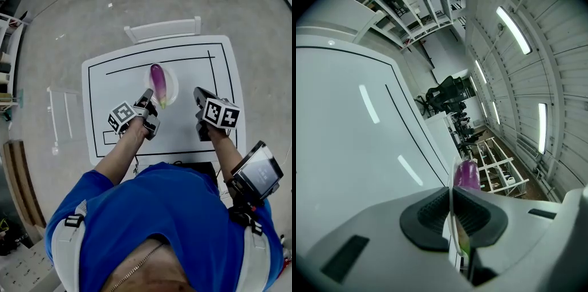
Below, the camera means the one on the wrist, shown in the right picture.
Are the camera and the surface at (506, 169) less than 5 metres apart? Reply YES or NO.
YES.
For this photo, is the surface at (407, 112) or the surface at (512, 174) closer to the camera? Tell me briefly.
the surface at (407, 112)
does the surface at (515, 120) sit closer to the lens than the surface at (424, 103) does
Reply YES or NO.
NO.
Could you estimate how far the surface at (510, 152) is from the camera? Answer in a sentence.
I'd say 3.11 metres.
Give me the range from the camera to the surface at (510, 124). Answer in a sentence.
The camera is 3.22 metres from the surface at (510, 124).
